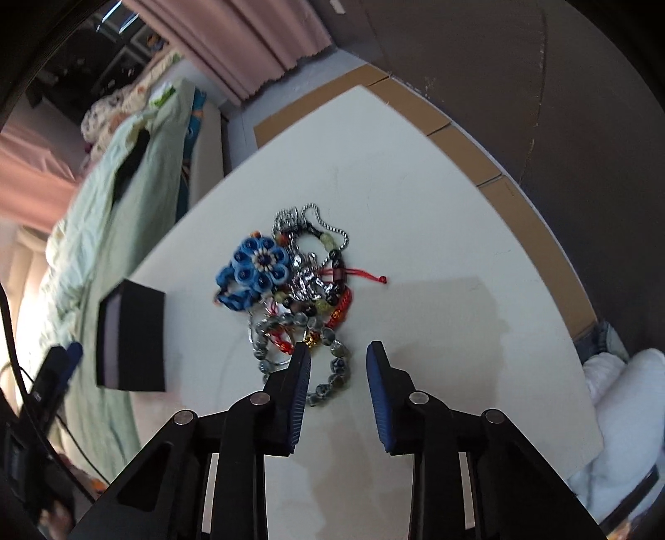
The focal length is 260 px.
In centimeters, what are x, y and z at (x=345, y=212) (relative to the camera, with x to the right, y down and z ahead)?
(0.7, -5.1, 17.5)

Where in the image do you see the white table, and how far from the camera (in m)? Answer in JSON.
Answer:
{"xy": [437, 258], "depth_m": 0.139}

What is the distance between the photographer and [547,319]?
0.331 ft

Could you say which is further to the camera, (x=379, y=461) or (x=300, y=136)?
(x=300, y=136)

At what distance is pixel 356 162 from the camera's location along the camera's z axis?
182 mm

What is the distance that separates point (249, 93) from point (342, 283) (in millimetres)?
1622

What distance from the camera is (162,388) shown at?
0.21 m

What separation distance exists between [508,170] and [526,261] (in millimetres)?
629

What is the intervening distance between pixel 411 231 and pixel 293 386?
11.2 cm

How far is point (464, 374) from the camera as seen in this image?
0.384 ft

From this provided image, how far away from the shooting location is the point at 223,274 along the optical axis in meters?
0.20

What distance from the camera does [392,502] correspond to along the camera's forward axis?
0.11 m

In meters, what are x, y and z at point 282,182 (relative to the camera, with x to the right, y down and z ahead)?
(-0.048, -0.092, 0.213)

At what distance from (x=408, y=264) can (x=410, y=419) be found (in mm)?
95

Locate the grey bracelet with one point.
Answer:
(333, 366)

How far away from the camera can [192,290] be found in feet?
0.76

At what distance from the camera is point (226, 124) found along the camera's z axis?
124.2 cm

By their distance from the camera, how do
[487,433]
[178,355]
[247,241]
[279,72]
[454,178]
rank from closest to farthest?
[487,433]
[454,178]
[247,241]
[178,355]
[279,72]

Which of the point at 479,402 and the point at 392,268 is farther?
the point at 392,268
